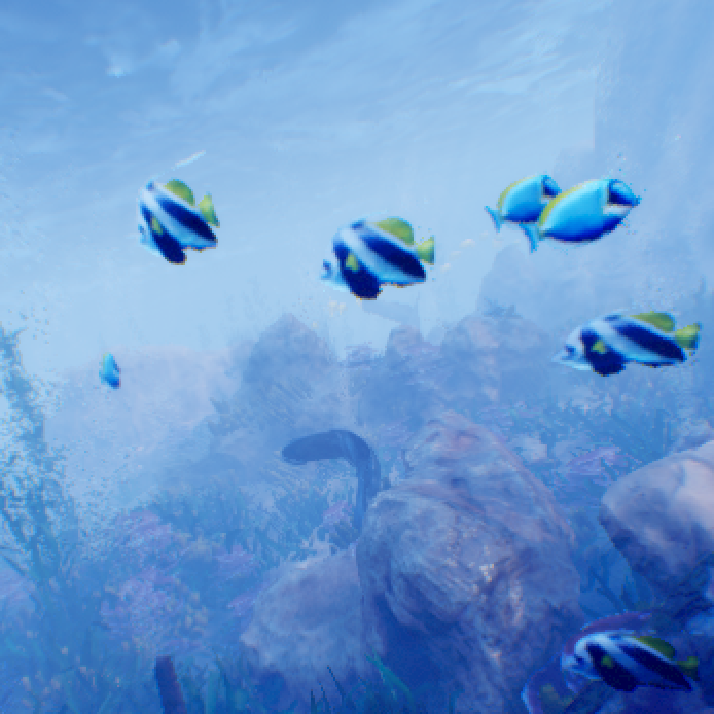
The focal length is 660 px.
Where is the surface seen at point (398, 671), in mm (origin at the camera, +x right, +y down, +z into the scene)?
(498, 3834, 7491)

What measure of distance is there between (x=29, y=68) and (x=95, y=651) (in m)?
15.7

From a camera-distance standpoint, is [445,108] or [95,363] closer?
[95,363]

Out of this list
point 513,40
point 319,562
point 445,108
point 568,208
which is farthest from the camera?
point 445,108

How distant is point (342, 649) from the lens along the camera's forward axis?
810cm

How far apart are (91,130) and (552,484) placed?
2026 cm

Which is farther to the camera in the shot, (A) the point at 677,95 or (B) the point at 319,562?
(A) the point at 677,95

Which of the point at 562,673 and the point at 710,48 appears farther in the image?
the point at 710,48

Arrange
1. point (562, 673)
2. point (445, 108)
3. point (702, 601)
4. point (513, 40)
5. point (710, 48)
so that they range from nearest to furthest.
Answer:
point (702, 601) < point (562, 673) < point (710, 48) < point (513, 40) < point (445, 108)

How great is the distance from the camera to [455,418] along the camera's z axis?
11.6 m

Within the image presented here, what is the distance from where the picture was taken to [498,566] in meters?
7.23

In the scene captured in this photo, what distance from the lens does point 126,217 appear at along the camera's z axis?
38283 mm

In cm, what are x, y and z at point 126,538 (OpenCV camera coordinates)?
(-490, 389, 1336)

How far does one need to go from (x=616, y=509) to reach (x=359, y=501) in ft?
15.0

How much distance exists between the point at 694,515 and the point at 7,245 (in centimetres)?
3813

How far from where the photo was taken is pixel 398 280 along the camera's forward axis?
3259 mm

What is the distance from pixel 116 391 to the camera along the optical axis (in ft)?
83.5

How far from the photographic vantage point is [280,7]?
19.8 m

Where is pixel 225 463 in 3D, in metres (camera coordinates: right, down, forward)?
(-3.62, 3.03, 17.66)

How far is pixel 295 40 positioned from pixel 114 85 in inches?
226

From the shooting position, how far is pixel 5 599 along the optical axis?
519 inches

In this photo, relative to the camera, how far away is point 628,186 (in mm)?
28551

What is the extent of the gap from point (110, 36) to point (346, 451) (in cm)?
1370
